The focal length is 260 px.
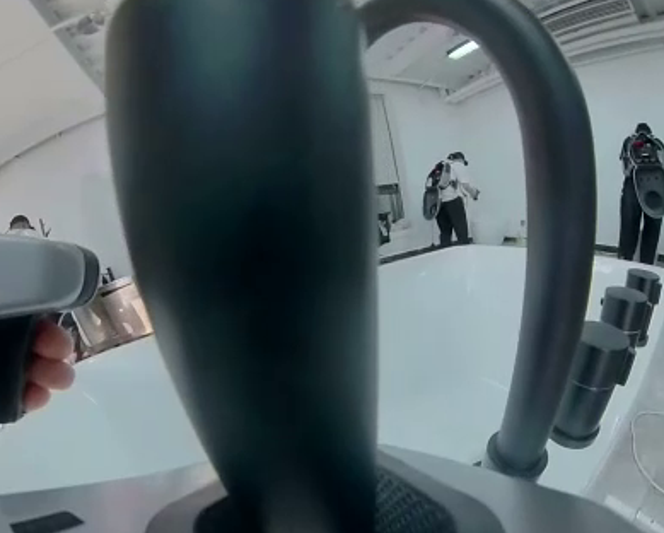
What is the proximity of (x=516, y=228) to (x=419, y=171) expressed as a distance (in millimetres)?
1711

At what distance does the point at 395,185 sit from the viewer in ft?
12.725

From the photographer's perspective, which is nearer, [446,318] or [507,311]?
[507,311]

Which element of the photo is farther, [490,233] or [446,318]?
[490,233]

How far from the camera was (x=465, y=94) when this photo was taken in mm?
3537

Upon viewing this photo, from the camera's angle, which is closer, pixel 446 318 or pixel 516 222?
pixel 446 318

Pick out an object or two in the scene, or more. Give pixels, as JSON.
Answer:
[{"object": "spout", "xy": [528, 135]}]

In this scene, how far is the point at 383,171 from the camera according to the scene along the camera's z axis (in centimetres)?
378.8

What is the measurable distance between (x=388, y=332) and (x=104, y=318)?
9.716 feet

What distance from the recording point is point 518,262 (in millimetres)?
768

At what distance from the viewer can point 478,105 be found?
11.755ft

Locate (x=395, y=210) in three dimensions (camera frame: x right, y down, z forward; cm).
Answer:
(95.2, -85.7, 391.5)

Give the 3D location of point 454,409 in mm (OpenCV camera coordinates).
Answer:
(402, 443, 697)

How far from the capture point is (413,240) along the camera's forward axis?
3.932 m

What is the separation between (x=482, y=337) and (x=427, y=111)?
13.538ft

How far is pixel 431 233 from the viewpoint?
4013mm

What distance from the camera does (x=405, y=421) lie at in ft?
2.342

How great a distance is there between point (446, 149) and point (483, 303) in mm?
3926
